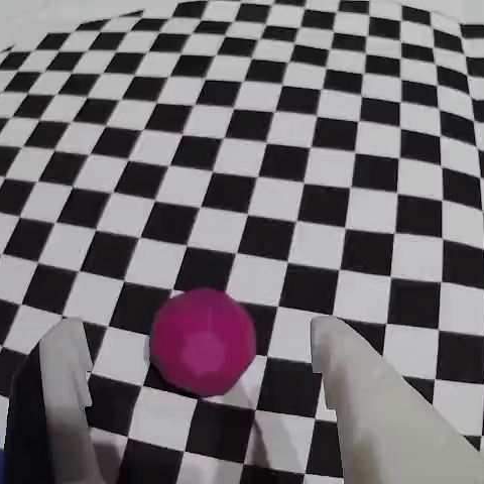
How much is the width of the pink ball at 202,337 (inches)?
1.3 inches.
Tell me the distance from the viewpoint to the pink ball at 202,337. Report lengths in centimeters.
16.0 centimeters.
